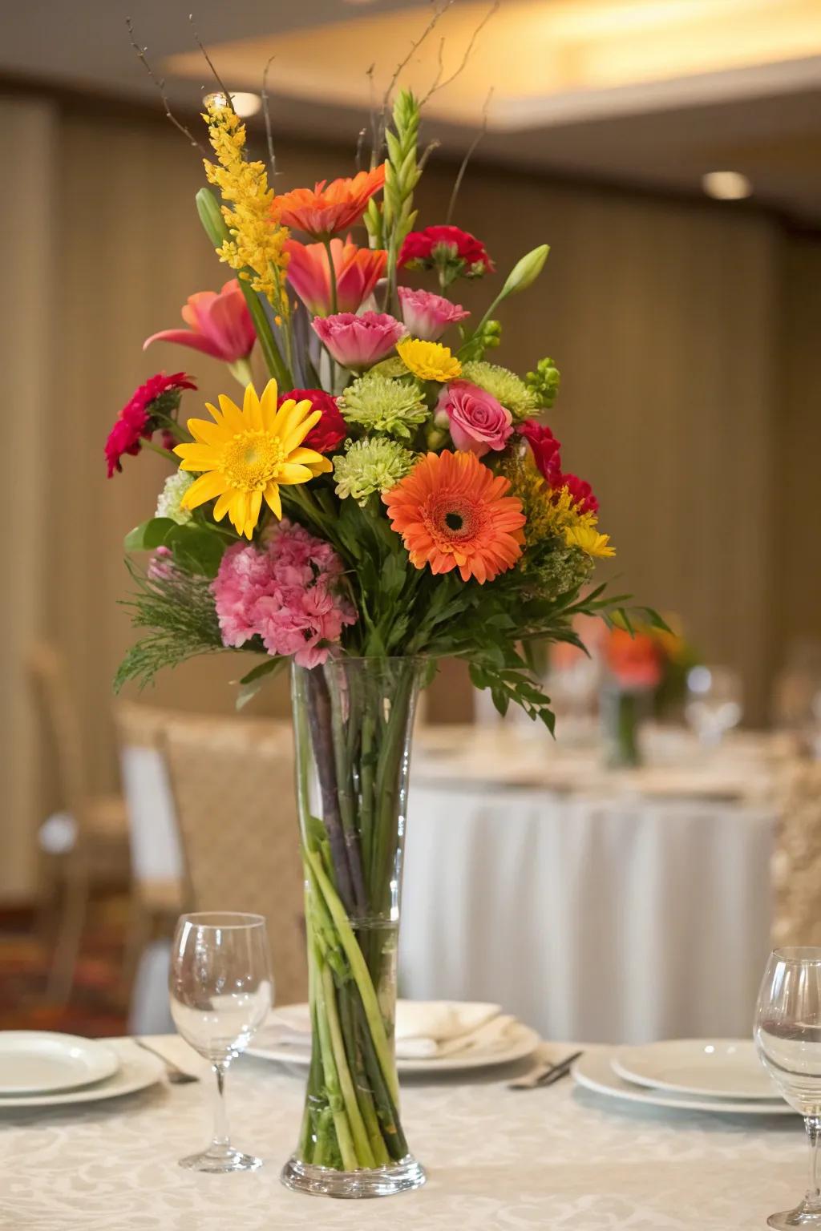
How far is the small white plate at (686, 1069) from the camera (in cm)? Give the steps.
Endpoints: (612, 1069), (767, 1069)
Actual span ≈ 15.0 cm
Apparent span = 767 − 612 = 155 px
Focal length ≈ 3390 px
Depth = focal length × actual span ÷ apparent span = 3390 × 15.0 ÷ 155 = 328.1 cm
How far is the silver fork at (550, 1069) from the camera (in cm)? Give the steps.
Endpoints: (508, 1089), (582, 1052)
Actual span ≈ 8.0 cm
Apparent span = √((582 − 508)² + (1089 − 1052)²) = 83 px
Depth = focal length × actual span ÷ apparent span = 3390 × 8.0 ÷ 83 = 326.7 cm
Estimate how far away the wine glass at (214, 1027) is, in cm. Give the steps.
Endpoints: (219, 912), (219, 1172)
Actual span ≈ 22.9 cm
Apparent span = 1172 − 912 = 260 px
Depth = focal length × actual span ÷ apparent span = 3390 × 22.9 ÷ 260 = 298.6 cm
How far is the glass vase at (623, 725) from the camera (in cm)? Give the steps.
Endpoints: (629, 685), (614, 768)
Actual span ≈ 15.8 cm
Apparent span = √((629 − 614)² + (768 − 685)²) = 84 px
Depth = focal length × actual span ÷ apparent span = 3390 × 15.8 ÷ 84 = 637.6 cm
